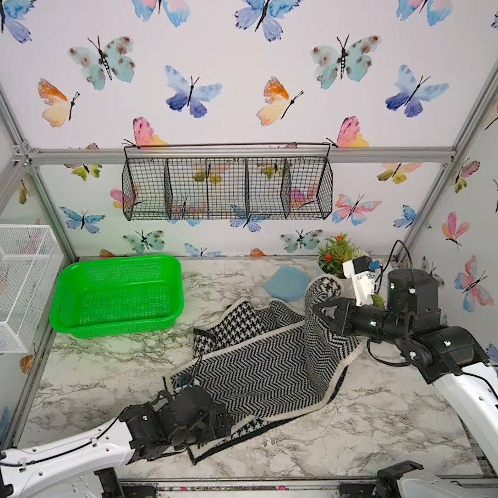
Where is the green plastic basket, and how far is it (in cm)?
(96, 297), 112.3 cm
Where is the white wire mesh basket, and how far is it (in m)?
(1, 281), 0.779 m
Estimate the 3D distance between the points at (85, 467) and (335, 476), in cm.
57.9
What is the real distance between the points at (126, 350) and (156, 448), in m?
0.472
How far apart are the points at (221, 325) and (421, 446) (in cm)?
59.1
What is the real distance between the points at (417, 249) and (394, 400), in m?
0.571
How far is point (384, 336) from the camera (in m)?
0.578
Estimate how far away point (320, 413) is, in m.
0.884
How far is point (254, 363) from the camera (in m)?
0.918
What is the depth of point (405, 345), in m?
0.512
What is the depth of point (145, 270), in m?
1.205
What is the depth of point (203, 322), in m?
1.064
